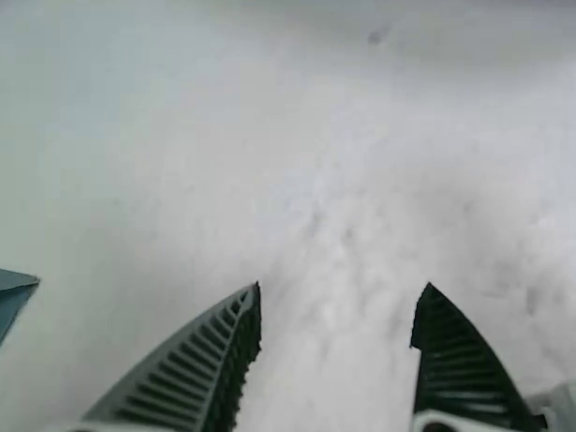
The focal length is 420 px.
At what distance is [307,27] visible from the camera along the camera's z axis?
11.29 inches

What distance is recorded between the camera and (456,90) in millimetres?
260

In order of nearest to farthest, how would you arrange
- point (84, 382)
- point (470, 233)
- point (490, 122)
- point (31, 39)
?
point (84, 382) → point (470, 233) → point (490, 122) → point (31, 39)

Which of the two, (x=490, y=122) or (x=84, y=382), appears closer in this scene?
(x=84, y=382)

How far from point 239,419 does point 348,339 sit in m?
0.056

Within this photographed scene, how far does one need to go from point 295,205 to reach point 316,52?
0.381 feet

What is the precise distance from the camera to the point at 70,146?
0.238m

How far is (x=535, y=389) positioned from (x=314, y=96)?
0.185 m

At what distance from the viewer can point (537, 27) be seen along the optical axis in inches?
11.17

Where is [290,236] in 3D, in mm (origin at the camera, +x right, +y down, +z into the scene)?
(1, 10, 212)

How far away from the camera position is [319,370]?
7.15 inches

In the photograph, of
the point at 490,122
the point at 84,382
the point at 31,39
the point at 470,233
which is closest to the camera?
the point at 84,382

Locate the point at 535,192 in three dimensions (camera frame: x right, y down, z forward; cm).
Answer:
(12.8, -1.2, 22.5)

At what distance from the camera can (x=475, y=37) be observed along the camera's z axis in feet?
0.921

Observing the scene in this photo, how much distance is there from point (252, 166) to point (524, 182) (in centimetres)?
14.3

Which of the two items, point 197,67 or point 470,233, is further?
point 197,67

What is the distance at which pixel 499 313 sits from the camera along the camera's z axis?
0.638ft

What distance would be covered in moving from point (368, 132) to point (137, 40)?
0.166 metres

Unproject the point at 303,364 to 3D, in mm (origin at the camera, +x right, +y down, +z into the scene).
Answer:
(7, 63, 183)

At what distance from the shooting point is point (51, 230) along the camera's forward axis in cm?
21.3

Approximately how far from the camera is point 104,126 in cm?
24.5

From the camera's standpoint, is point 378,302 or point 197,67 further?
point 197,67

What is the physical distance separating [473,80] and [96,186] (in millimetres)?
229
